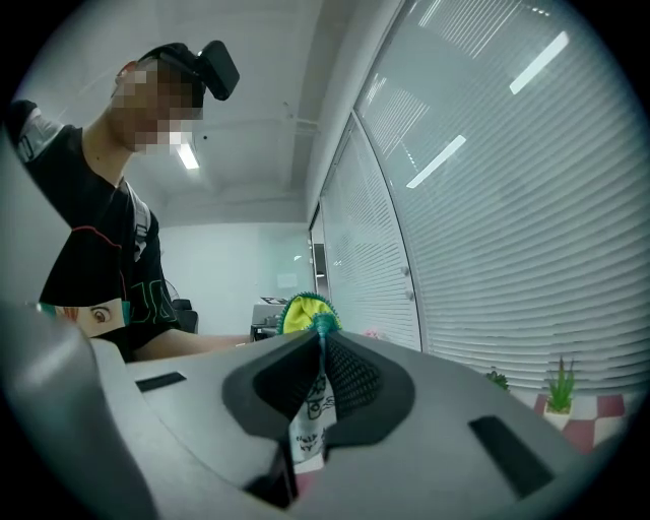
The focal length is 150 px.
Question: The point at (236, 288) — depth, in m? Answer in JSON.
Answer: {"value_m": 2.20}

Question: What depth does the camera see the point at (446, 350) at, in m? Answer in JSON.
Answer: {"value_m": 0.39}

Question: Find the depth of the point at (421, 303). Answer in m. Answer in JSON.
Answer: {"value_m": 0.51}

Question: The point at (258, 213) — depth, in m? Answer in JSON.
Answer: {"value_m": 2.64}

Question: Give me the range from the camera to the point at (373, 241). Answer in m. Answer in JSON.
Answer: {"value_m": 0.83}

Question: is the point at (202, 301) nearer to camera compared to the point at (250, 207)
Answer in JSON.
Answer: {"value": true}

